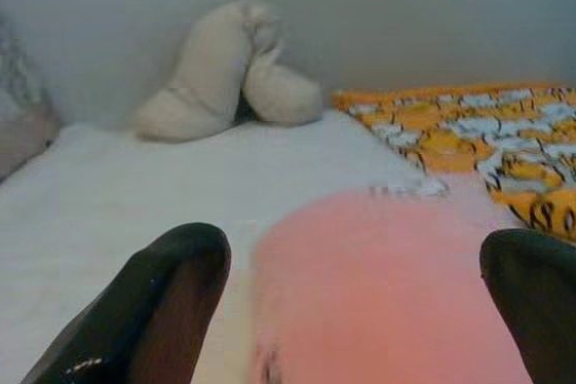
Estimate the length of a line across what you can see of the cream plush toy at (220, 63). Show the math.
Real span: about 27.5 cm
Opposite edges: (213, 13), (229, 128)
Apparent span = sqrt((229 - 213)^2 + (128 - 13)^2) = 116 px
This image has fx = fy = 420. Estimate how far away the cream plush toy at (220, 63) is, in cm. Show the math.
Depth = focal length * real span / apparent span = 420 * 27.5 / 116 = 99.6 cm
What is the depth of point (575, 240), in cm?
52.0
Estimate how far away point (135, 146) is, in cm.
96.9
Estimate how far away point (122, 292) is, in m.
0.068
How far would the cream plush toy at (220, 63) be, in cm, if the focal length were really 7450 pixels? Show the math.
Depth = focal length * real span / apparent span = 7450 * 27.5 / 116 = 1766.2 cm
